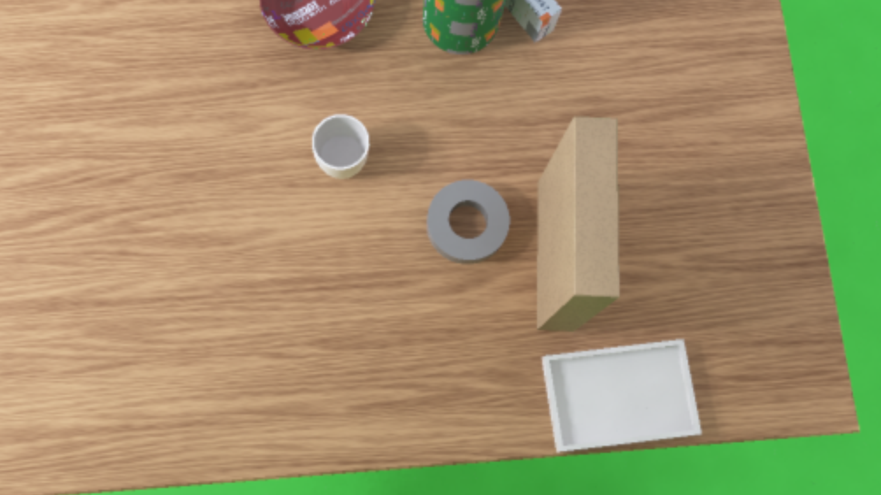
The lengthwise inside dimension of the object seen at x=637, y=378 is 10.4cm.
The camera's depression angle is 78 deg.
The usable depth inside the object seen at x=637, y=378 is 0.8cm.
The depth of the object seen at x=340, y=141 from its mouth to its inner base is 4.0cm.
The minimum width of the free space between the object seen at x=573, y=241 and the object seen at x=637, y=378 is 1.7cm.
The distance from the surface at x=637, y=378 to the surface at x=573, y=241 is 19.7cm.
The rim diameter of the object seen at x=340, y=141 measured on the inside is 4.3cm.
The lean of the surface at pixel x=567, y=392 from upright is 90 deg.
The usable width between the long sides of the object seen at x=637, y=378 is 6.6cm.
